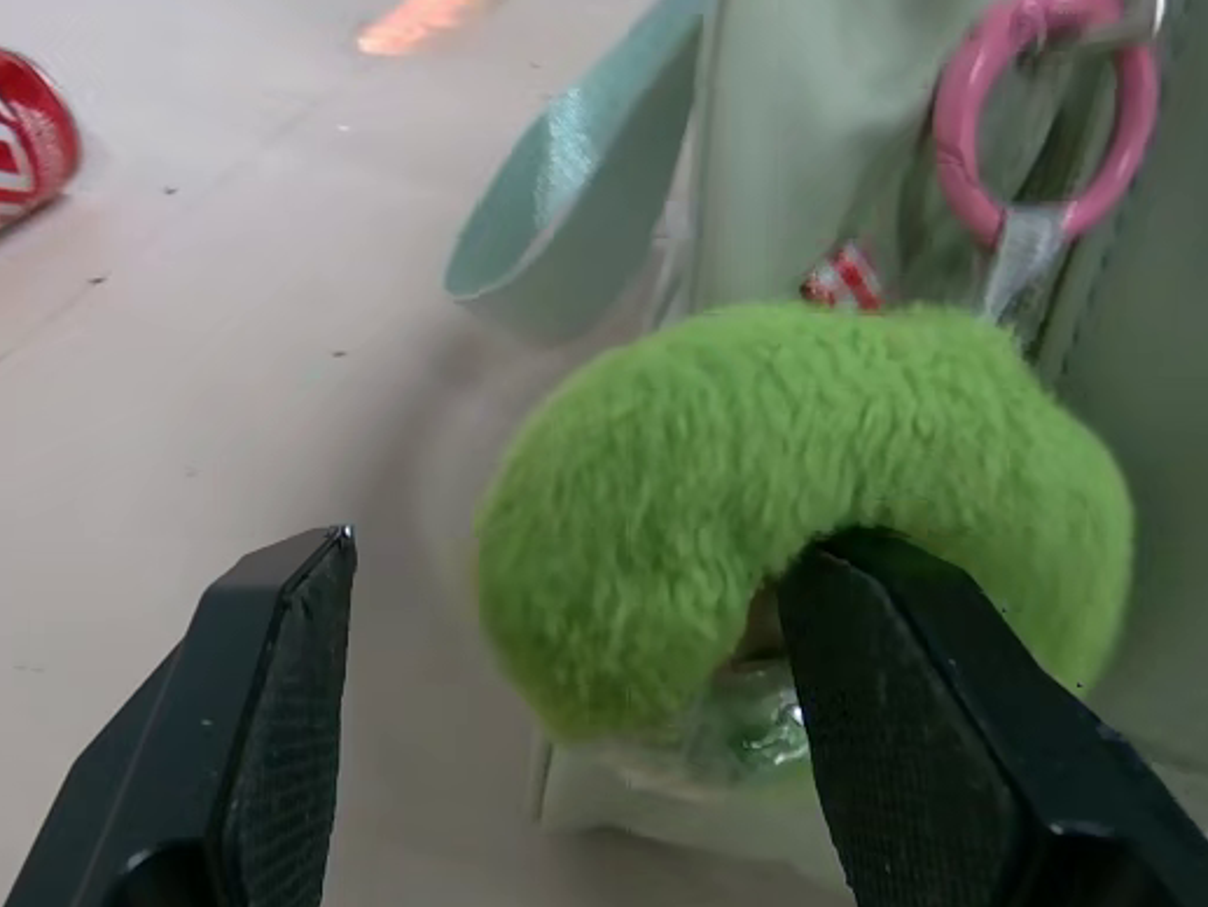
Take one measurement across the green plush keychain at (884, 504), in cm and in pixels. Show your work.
Real span ~ 6.3 cm
Edges: (478, 545), (1125, 480)
Apparent span = sqrt((1125 - 478)**2 + (545 - 480)**2) = 650 px
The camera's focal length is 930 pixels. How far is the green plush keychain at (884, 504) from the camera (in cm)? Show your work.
Distance = focal length * real span / apparent span = 930 * 6.3 / 650 = 9.0 cm
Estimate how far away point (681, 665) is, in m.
0.09
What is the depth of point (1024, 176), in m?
0.11
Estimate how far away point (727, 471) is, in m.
0.08
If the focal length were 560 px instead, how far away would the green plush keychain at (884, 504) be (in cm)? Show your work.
Distance = focal length * real span / apparent span = 560 * 6.3 / 650 = 5.4 cm
